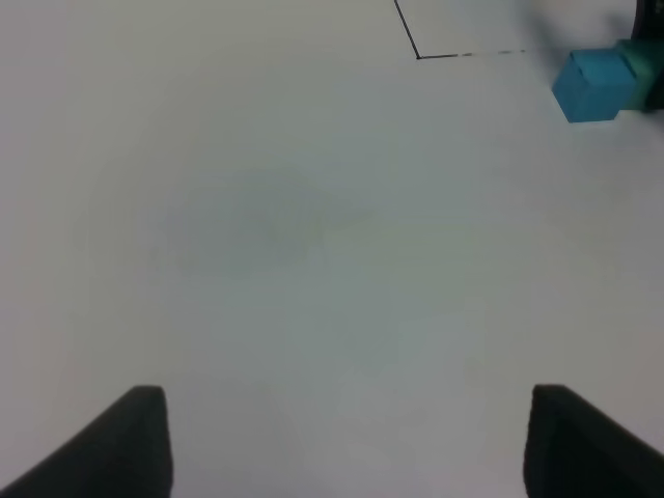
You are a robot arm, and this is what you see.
Should you shift left or right to be lined up with the blue block at (593, 85)?
1) right
2) left

1

How far is the blue block at (593, 85) from the tool's pointing line, up or down, in the wrist camera image in cm? No need to be exact.

1 cm up.

What's the approach distance from the fingertips to the blue block at (593, 85)?
1) 35 cm
2) 142 cm
3) 17 cm
4) 70 cm

1

